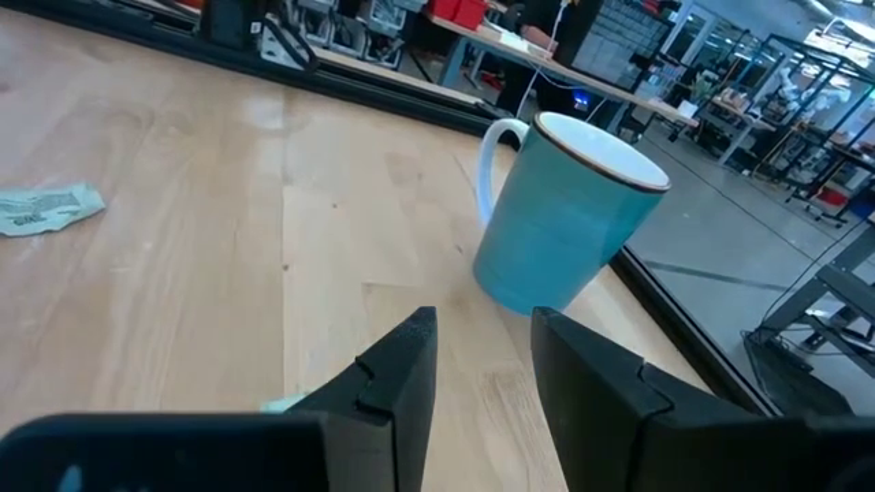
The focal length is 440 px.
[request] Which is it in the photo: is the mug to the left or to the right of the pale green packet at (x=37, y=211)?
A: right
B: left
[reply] A
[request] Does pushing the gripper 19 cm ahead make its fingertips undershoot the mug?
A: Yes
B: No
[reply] B
